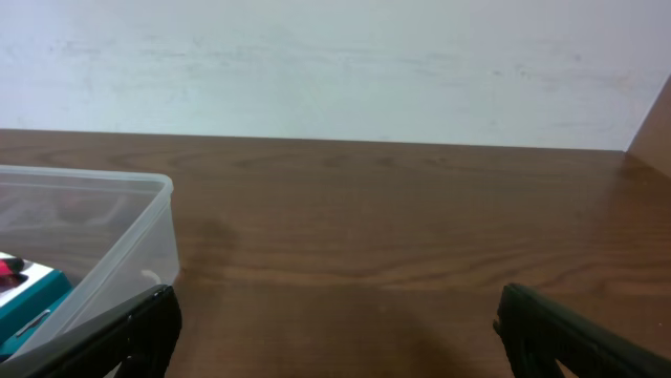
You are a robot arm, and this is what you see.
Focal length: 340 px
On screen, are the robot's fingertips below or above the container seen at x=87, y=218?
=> below
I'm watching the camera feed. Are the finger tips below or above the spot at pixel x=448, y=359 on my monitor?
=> above
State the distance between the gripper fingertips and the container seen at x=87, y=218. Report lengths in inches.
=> 13.4
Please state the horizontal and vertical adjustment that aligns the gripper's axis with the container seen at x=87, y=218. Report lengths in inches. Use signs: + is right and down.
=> -9.6, 3.8
